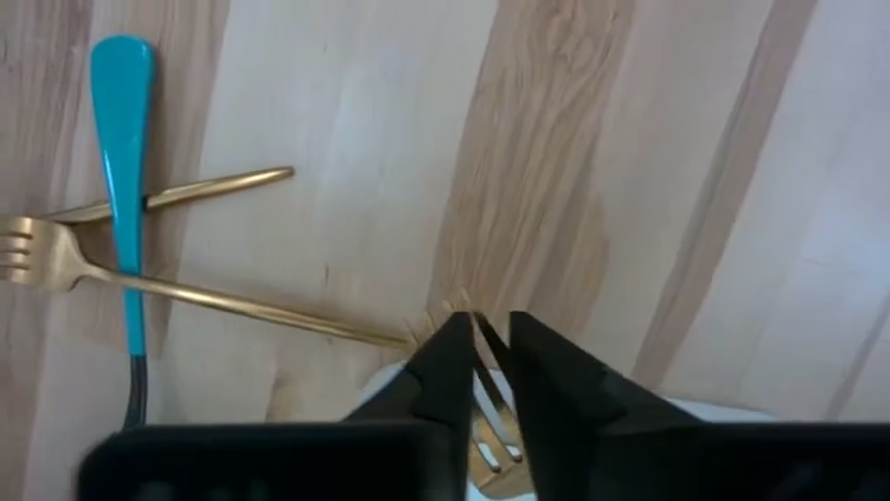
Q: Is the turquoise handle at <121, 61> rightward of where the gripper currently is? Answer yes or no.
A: No.
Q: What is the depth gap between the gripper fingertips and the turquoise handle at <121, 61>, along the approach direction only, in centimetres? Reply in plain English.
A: Only counting the approach direction, the turquoise handle at <121, 61> is forward of the fingertip plane by 6.4cm.
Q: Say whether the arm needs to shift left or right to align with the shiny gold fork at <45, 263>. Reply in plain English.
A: To reach the shiny gold fork at <45, 263>, the hand has to go left.
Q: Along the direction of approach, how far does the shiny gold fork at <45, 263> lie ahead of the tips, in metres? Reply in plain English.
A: Looking down the gripper's axis, the fingertips are behind the shiny gold fork at <45, 263> by 0.055m.
